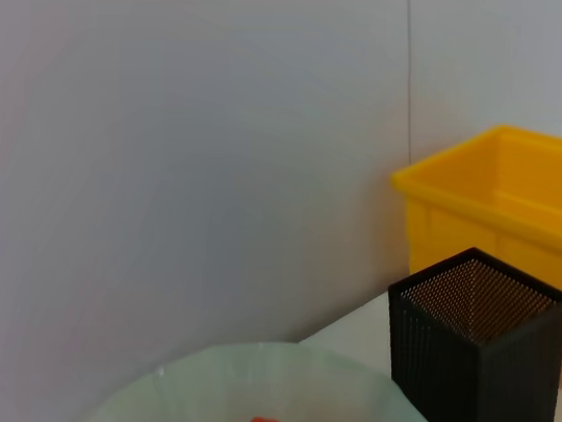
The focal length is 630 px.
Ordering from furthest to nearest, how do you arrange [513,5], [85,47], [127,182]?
[513,5] > [127,182] > [85,47]

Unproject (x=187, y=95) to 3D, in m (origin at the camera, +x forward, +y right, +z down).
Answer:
(0.395, -0.057, -0.071)

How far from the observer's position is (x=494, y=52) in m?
0.56

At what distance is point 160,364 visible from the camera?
44.7 cm

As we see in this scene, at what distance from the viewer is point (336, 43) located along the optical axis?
0.45 meters

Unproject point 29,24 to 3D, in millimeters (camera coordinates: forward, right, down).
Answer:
(329, -128, -95)

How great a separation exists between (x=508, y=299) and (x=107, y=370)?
0.26 metres

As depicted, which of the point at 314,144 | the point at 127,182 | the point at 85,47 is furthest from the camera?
the point at 314,144

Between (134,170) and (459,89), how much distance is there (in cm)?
30.3

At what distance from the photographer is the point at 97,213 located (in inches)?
15.07

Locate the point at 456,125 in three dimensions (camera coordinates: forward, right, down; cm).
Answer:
(56.3, 15.5, -7.6)

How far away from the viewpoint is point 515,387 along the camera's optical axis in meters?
0.35

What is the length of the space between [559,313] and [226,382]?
0.21 metres

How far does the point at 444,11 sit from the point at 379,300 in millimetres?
244

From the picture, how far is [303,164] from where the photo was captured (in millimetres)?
468

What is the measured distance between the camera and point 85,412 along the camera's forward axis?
0.42 m

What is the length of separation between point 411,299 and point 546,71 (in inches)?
13.75

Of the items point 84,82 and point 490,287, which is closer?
point 84,82

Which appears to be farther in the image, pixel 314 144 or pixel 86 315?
pixel 314 144

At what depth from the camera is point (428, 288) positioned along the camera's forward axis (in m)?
0.39

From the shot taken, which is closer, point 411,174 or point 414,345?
point 414,345

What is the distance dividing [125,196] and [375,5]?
22.8 cm

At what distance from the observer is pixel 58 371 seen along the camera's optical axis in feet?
1.31
